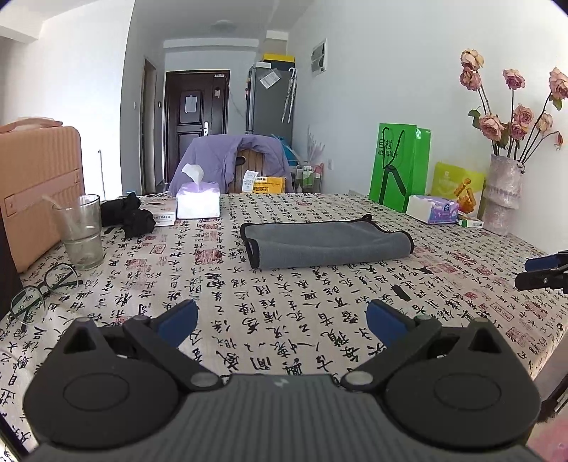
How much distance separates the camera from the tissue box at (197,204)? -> about 0.584m
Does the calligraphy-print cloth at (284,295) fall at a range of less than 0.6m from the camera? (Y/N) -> Y
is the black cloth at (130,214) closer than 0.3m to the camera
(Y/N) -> N
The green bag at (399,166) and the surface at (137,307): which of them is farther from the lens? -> the green bag at (399,166)
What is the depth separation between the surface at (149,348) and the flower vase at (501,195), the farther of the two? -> about 0.528m
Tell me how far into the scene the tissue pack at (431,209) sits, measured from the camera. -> about 0.641m
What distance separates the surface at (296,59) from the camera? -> about 2.839m
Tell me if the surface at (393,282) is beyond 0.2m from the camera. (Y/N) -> Y
